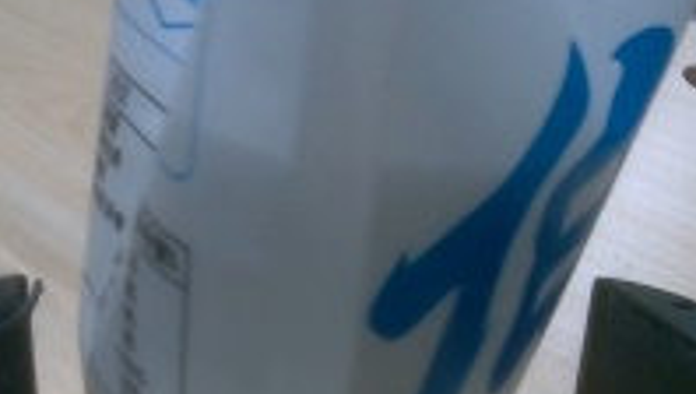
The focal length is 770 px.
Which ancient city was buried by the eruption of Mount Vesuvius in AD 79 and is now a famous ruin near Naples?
Pompeii
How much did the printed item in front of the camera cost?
Can't tell from the photo.
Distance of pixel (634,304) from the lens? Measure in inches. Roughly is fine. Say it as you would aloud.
Four inches.
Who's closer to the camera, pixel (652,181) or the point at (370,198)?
The point at (370,198).
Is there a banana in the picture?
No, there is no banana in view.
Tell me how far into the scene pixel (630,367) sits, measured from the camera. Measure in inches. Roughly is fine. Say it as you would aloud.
Four inches.
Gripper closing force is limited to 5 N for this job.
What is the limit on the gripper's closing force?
5 N
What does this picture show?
A close-up of a white package or container with large blue lettering and small dark print, above a pale surface, with dark gripper fingers at the lower edges.
